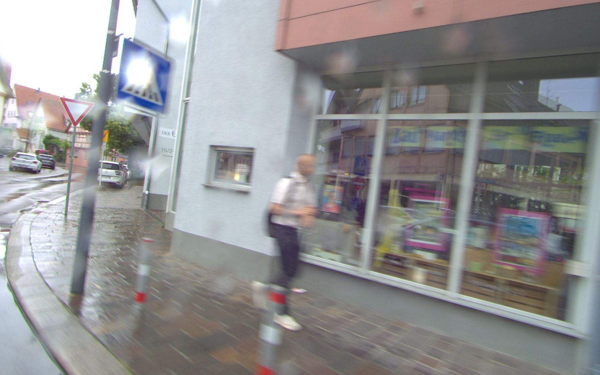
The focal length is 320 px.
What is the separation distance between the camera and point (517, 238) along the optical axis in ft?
12.4

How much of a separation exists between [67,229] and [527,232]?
8.76 metres

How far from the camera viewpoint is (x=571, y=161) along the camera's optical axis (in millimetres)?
3384

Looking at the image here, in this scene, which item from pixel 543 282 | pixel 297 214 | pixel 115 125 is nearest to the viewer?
pixel 297 214

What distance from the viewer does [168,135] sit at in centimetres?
1234

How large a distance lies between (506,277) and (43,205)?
12.9 meters

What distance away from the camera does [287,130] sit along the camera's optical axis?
4.82 meters

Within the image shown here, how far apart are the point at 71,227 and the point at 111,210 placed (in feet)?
11.8

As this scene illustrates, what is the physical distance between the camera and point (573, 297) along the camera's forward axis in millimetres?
3535

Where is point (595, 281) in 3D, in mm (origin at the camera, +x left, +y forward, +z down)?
(-2980, 3197, 911)

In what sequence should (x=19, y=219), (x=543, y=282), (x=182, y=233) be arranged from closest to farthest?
(x=543, y=282) → (x=182, y=233) → (x=19, y=219)

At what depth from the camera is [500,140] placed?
12.4 ft

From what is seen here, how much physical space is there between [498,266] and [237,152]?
13.4ft

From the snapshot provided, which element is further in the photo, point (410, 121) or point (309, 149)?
point (309, 149)

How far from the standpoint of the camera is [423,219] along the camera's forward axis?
447 centimetres

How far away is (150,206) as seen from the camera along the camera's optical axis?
40.0 ft

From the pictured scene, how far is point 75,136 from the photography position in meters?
54.9

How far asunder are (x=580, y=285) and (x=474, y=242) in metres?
1.08

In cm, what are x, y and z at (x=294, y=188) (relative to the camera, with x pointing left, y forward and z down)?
(6, 352, 2)

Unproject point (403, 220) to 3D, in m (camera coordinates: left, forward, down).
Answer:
(-1.47, 4.55, 0.45)

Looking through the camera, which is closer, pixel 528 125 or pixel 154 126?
pixel 528 125

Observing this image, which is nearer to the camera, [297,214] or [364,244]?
[297,214]

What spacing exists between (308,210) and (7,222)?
786cm
